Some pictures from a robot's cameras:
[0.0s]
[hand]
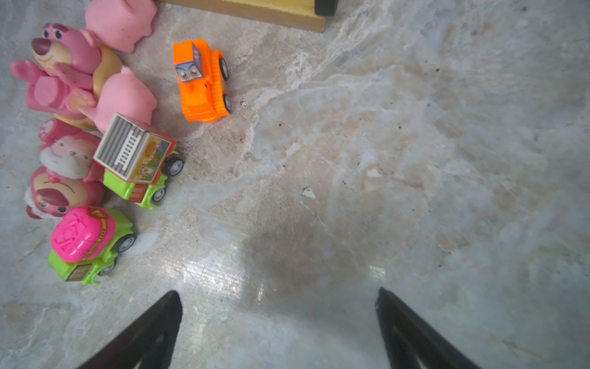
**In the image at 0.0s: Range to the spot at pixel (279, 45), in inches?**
5.7

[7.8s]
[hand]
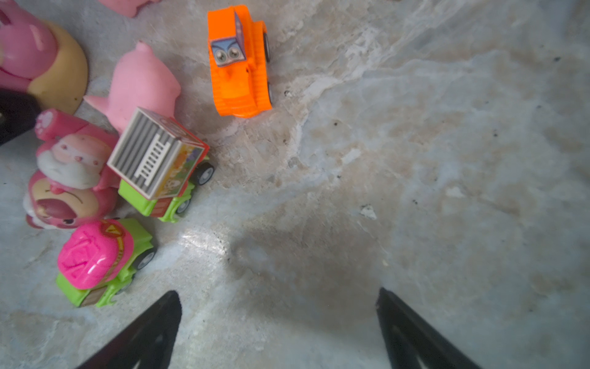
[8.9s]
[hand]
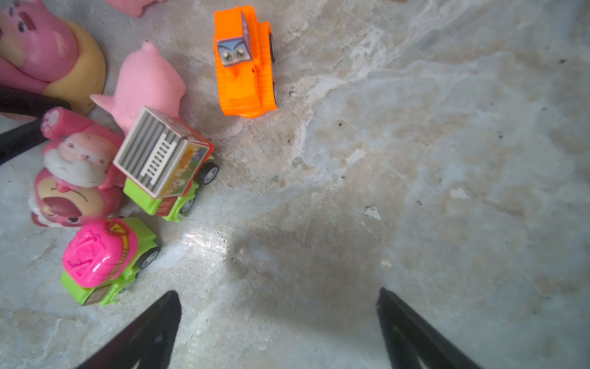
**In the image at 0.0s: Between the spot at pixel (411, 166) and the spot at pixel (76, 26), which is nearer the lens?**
spot at pixel (411, 166)

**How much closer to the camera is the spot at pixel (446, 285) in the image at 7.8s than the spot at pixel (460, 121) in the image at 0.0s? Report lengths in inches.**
0.8

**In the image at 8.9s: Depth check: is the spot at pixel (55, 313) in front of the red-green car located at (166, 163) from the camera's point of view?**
No

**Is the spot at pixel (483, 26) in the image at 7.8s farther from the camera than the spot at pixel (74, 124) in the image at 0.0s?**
No

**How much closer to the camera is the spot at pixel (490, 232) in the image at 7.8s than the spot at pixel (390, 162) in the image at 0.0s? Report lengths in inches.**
1.1

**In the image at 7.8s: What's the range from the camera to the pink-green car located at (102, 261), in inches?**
3.9

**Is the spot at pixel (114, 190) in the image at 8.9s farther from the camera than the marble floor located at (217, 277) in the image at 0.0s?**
No

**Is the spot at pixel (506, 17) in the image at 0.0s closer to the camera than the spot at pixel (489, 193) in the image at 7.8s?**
No

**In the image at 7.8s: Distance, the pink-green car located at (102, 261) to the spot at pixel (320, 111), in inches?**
5.1

